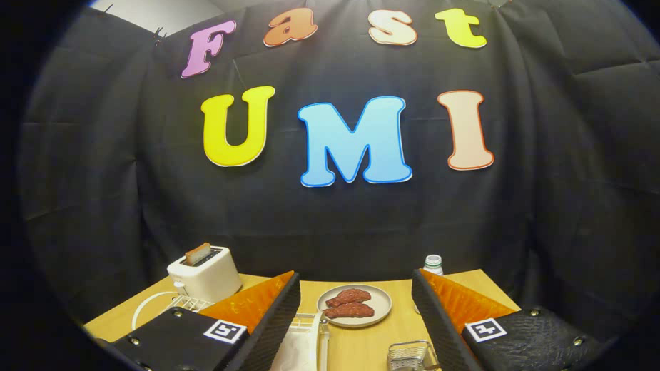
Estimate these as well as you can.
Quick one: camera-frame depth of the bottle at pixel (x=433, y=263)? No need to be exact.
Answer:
~43 cm
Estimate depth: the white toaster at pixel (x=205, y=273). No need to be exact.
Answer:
~51 cm
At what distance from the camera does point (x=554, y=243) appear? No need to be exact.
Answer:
~49 cm
